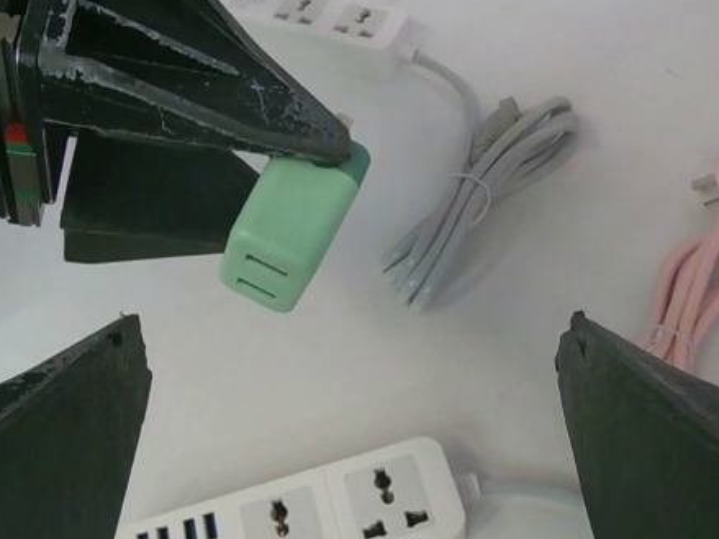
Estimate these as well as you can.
**If the camera may only move in a straight line, which of the white power strip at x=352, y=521 or the mint-green USB plug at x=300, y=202 is the longer trip to bump?**
The white power strip.

**A rope from the camera is just long enough to reach the white power strip. Would it reach the mint-green USB plug too?**
Yes.

